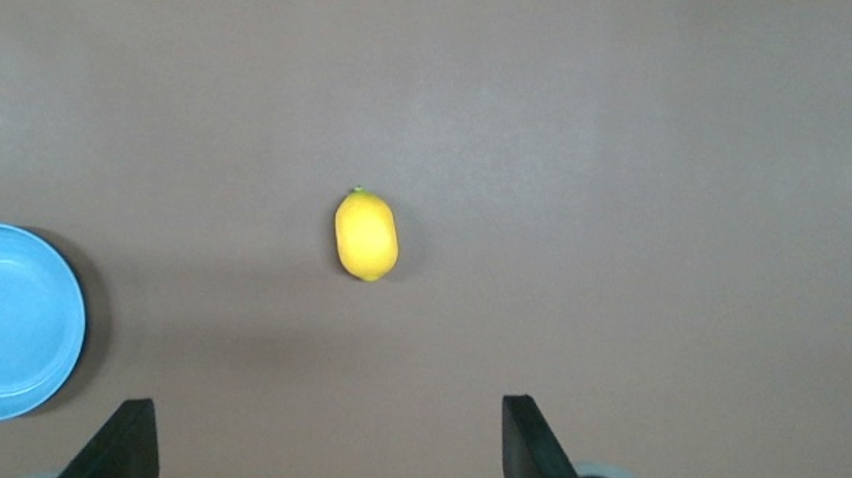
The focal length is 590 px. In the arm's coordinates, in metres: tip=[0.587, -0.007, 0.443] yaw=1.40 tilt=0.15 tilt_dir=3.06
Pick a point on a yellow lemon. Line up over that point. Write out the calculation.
Yellow lemon: pixel (368, 248)
Where the gripper would land: (360, 266)
Gap right in the picture: about 0.008 m
Gap up in the picture: about 0.018 m
Picture right, in the arm's axes = (cos(yaw), sin(yaw)) = (cos(1.40), sin(1.40)) = (0.170, 0.985)
Picture up, in the arm's axes = (-sin(yaw), cos(yaw)) = (-0.985, 0.170)
Move = gap right * picture right + gap up * picture up = 0.008 * (0.170, 0.985) + 0.018 * (-0.985, 0.170) = (-0.016, 0.011) m
Target = tip + move = (0.587, -0.007) + (-0.016, 0.011) = (0.571, 0.004) m
Distance to move = sqrt((-0.016)^2 + 0.011^2) = 0.019 m
Lined up already (within 0.02 m)? 0.019 < 0.02, so yes
